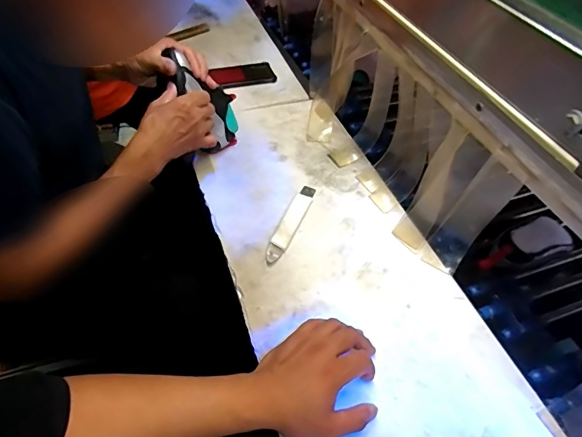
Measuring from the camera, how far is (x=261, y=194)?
2.284 ft

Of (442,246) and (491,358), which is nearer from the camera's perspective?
(491,358)

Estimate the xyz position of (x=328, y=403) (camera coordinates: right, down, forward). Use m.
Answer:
(0.038, 0.189, 0.432)

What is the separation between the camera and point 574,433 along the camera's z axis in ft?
1.534

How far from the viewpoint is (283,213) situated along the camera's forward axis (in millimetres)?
658

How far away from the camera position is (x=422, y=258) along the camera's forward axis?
0.618 m

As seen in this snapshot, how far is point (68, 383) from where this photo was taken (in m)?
0.400

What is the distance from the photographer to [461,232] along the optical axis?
583 millimetres

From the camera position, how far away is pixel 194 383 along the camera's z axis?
1.419ft

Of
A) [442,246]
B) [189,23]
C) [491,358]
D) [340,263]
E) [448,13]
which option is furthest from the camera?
[189,23]

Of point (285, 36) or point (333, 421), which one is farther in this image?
point (285, 36)

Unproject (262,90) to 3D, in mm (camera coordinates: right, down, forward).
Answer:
(-60, -274, 906)

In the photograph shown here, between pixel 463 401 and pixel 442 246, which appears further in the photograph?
pixel 442 246

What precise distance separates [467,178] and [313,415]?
0.336 m

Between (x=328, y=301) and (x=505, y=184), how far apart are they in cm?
26.1

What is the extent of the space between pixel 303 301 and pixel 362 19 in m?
0.461

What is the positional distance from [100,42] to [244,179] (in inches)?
13.94

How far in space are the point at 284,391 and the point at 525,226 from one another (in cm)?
47.1

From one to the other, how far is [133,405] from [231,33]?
37.46 inches

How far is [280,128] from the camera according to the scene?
32.08 inches

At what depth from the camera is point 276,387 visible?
0.432 meters

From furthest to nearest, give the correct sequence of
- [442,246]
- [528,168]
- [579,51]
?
1. [442,246]
2. [528,168]
3. [579,51]

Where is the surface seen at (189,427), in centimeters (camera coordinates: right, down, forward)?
(-10.0, 20.5, 41.5)
